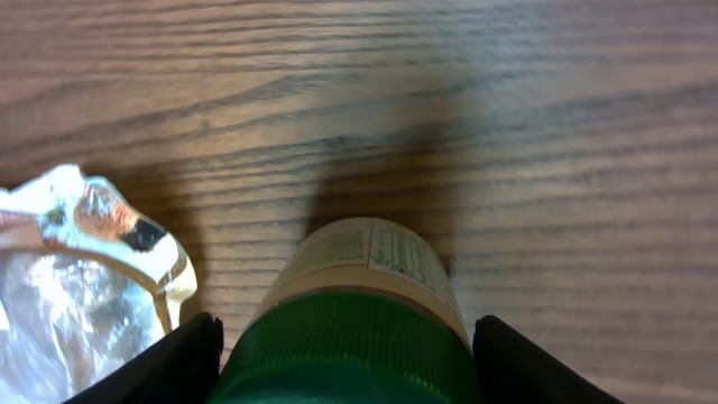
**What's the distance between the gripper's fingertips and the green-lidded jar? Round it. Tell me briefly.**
Close to 3 cm.

